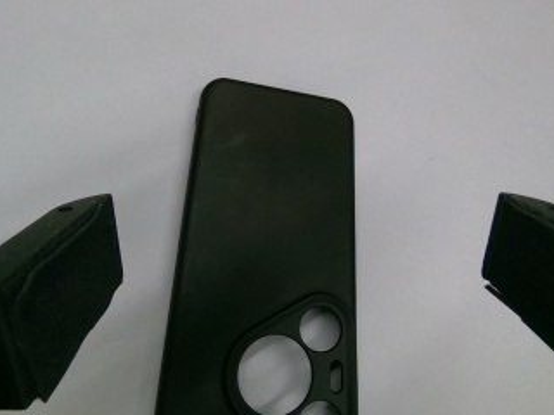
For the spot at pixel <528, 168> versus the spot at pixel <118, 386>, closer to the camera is the spot at pixel <118, 386>.
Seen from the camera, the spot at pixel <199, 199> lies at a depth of 0.161 m.
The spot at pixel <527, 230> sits 0.068 m from the camera.
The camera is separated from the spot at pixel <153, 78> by 0.184 m.
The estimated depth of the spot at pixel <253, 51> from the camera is 0.203 m.
